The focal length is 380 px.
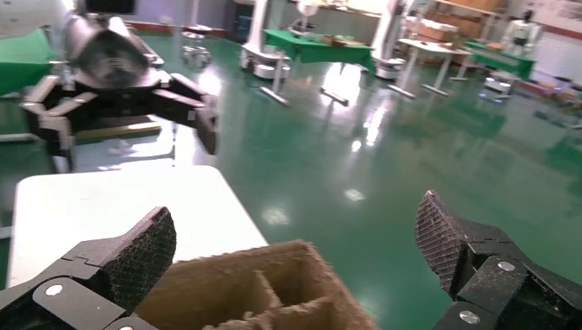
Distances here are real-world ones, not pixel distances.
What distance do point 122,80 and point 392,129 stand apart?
388.6 cm

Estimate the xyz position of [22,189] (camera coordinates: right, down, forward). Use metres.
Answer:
(-0.725, 0.066, 0.968)

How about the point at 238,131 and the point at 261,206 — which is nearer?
the point at 261,206

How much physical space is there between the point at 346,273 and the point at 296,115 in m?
2.155

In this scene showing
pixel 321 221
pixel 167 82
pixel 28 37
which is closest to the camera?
pixel 167 82

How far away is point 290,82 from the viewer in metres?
4.809

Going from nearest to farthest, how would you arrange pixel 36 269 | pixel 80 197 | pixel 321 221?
1. pixel 36 269
2. pixel 80 197
3. pixel 321 221

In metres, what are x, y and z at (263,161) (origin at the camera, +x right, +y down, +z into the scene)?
(-0.214, -0.028, 2.895)

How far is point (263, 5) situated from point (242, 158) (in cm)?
240.9

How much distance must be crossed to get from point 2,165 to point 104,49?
2184 mm

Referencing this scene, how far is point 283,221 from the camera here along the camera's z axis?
2.277 meters

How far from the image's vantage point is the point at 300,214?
7.780ft

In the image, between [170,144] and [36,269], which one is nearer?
[36,269]

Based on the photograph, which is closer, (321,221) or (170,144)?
(170,144)

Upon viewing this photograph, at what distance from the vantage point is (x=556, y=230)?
2.868 m

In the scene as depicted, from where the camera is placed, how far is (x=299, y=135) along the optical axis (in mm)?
3430

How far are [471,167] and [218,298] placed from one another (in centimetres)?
349.9

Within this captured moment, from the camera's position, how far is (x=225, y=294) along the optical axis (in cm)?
53.8

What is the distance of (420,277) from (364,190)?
0.856m

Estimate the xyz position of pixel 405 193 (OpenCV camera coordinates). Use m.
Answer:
(0.849, 0.218, 2.862)

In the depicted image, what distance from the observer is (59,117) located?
0.849 feet

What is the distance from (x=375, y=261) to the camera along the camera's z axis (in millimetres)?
2125

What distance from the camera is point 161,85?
340mm
